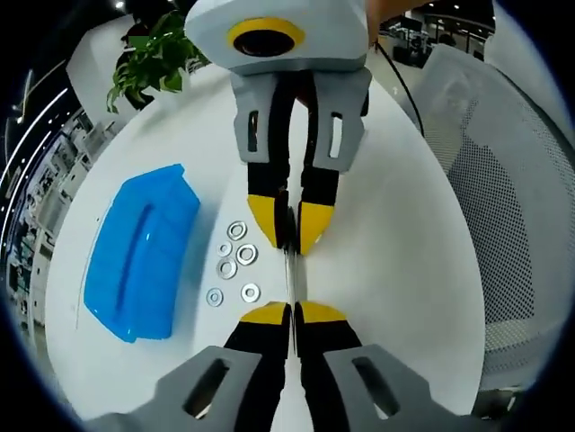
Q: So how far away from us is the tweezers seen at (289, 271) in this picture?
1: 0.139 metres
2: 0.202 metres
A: 1
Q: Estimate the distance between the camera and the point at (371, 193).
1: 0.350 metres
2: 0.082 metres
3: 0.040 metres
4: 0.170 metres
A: 4
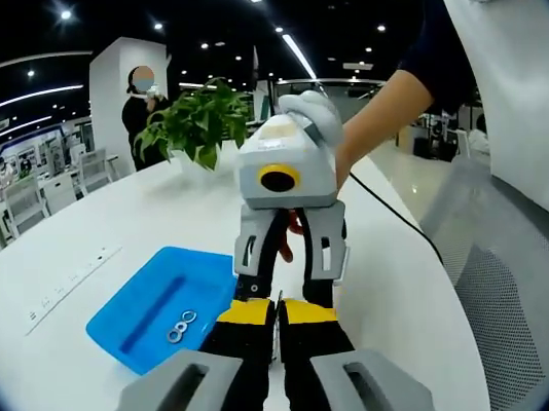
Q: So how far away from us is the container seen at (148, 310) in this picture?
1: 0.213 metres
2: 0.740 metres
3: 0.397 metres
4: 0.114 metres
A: 1
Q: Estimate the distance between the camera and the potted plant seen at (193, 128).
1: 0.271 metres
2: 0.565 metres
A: 2
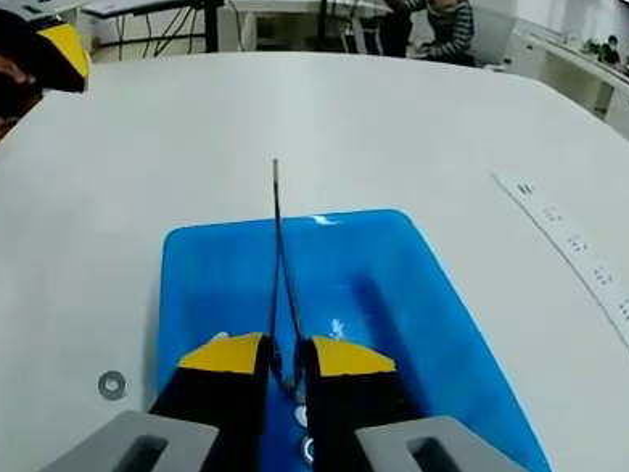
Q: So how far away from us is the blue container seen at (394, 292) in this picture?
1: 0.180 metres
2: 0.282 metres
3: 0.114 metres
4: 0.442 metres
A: 1
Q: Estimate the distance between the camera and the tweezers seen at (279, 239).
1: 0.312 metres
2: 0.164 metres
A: 2
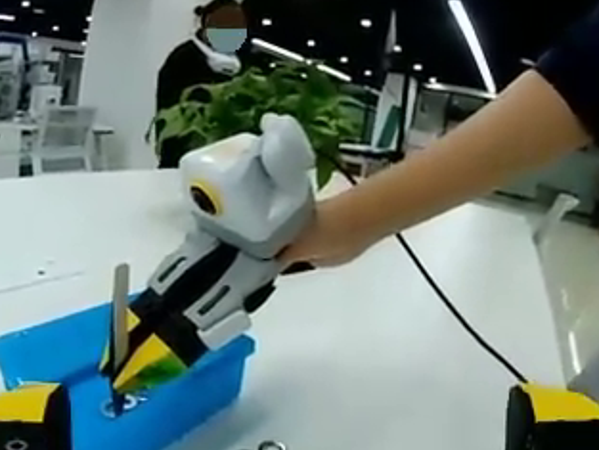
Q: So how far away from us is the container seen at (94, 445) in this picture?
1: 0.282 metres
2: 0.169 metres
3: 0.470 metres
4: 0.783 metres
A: 2
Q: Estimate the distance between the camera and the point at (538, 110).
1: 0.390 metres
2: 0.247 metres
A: 2
